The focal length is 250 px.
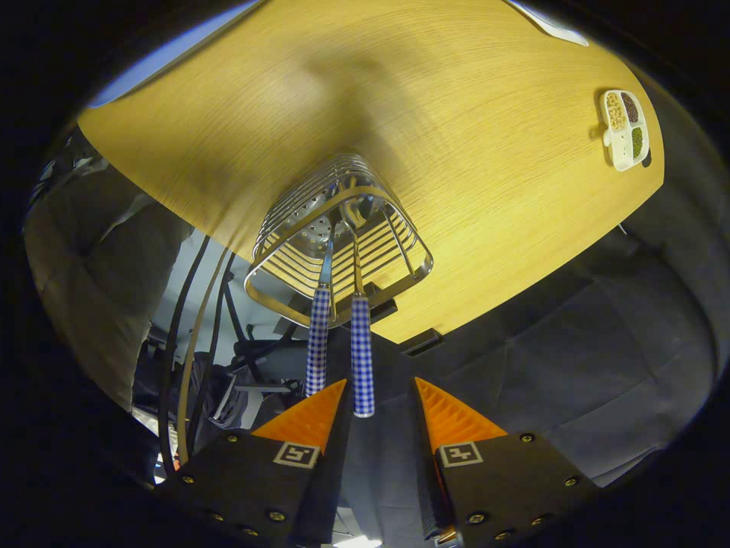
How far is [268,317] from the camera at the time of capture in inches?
58.29

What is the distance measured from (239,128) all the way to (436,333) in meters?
0.422

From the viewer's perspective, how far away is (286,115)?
146mm

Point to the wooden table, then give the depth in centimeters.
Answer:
(471, 152), 18.9 centimeters

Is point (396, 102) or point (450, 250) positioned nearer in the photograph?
point (396, 102)

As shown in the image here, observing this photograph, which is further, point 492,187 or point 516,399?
point 516,399

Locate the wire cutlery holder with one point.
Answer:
[341, 228]

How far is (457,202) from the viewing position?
0.231m

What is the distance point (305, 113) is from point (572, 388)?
0.731 meters

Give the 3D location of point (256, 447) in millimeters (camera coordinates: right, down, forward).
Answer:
(-41, 69, 61)

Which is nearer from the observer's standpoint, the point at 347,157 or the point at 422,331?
the point at 347,157

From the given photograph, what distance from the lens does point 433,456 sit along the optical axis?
0.202 ft

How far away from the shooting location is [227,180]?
17.7cm

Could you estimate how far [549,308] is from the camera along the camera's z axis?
0.500m

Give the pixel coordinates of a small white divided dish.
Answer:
(624, 129)

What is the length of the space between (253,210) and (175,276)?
4.407 ft

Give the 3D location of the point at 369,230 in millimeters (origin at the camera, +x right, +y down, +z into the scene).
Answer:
(4, -47, 232)

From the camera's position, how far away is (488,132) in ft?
0.566

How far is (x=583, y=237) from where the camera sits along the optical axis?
291 millimetres

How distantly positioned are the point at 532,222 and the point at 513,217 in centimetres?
3.8
